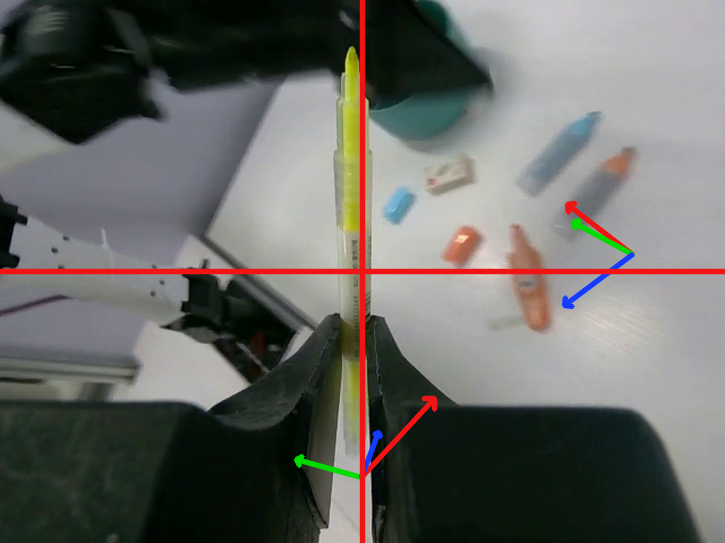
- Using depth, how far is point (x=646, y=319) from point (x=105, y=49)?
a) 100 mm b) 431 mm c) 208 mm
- b
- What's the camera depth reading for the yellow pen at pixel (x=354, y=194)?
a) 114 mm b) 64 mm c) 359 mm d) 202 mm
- a
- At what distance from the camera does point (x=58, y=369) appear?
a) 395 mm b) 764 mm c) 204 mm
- b
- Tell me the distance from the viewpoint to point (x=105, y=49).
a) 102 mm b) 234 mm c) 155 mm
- b
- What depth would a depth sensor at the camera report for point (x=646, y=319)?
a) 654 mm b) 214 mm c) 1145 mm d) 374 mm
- d
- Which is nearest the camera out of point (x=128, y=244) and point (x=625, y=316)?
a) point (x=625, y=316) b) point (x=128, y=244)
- a
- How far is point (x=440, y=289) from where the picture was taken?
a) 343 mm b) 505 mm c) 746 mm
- b
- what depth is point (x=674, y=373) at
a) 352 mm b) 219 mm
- a
